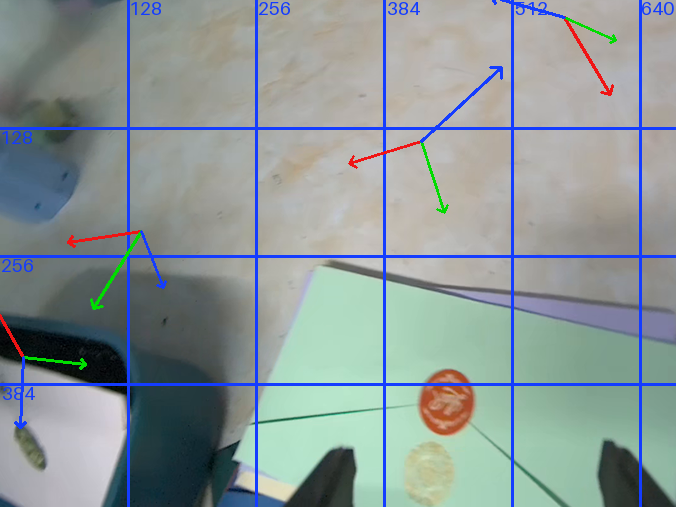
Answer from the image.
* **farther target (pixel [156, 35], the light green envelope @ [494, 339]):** pixel [156, 35]
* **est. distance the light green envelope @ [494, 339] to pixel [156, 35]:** 51 cm
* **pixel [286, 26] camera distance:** 43 cm
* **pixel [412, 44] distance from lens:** 34 cm
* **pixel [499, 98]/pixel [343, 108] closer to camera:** pixel [499, 98]
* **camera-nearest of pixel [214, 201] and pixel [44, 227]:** pixel [214, 201]
